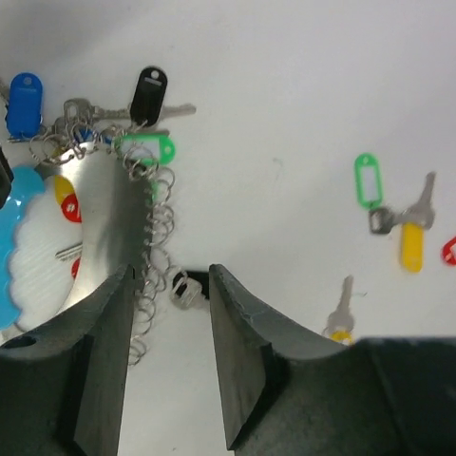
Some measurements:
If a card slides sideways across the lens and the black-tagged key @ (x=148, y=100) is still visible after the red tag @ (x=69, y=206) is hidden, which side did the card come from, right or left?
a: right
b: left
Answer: b
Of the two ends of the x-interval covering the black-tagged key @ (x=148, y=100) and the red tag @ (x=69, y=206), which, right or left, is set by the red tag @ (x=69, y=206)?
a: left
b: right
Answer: a
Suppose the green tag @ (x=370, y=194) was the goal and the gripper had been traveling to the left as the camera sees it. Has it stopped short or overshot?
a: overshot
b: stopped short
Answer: a
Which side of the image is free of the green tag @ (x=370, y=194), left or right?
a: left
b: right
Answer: a
